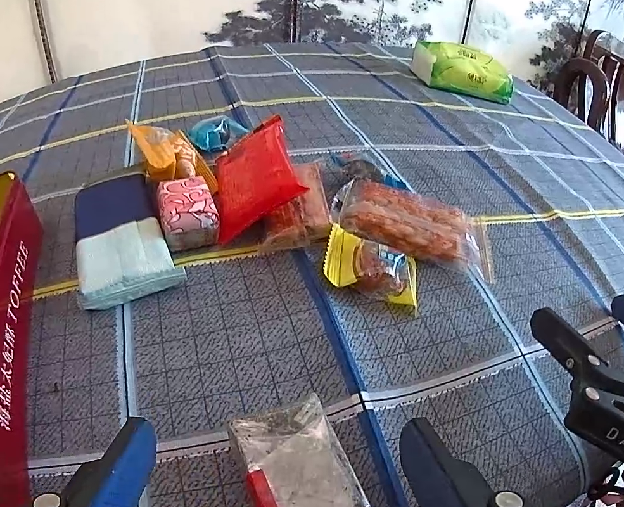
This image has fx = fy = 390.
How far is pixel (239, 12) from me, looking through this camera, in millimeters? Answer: roughly 673 millimeters
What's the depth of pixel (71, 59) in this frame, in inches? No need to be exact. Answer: roughly 24 inches
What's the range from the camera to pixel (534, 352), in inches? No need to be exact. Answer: roughly 8 inches
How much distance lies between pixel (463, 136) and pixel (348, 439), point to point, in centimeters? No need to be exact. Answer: roughly 35 centimeters
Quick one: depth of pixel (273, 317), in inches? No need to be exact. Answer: roughly 8 inches
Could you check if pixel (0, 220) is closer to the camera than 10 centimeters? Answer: no
